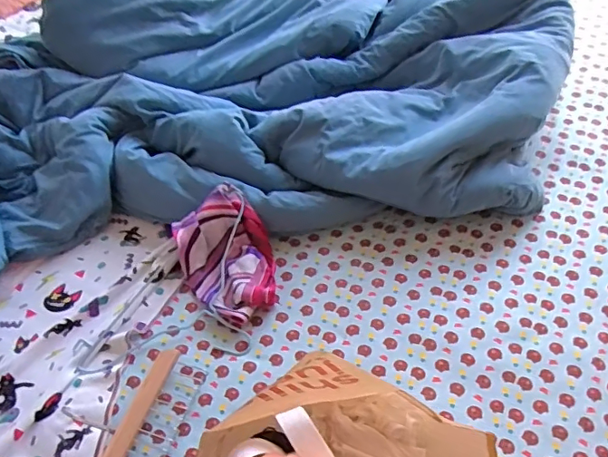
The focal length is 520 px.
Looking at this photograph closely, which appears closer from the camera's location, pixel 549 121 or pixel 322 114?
pixel 322 114

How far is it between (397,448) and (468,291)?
35.3 centimetres

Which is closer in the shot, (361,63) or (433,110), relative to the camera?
(433,110)

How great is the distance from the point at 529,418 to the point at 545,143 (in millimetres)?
603

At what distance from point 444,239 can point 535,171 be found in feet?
0.866

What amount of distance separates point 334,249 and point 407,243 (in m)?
0.133

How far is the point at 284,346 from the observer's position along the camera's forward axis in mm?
818

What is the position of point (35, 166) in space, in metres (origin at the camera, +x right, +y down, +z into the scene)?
(-0.522, -0.117, 1.043)

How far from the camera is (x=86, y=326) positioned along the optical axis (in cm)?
86.1

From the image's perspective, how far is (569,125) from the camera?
111.2 centimetres

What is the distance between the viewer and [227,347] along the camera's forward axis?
2.719ft

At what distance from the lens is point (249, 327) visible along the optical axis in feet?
2.773

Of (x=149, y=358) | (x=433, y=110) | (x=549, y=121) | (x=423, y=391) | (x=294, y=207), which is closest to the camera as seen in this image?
(x=423, y=391)

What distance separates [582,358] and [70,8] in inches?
45.59

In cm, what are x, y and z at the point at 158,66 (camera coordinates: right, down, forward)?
(-30.8, -33.9, 114.8)

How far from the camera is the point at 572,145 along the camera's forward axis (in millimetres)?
1072

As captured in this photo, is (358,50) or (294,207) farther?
(358,50)

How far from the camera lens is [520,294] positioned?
84.5cm

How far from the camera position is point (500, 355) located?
0.771m

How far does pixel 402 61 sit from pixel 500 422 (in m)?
0.794

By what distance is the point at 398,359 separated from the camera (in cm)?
78.0

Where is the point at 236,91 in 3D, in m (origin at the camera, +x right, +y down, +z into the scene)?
(-0.143, -0.293, 1.159)

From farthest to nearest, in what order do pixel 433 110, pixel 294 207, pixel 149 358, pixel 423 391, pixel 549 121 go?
pixel 549 121, pixel 433 110, pixel 294 207, pixel 149 358, pixel 423 391
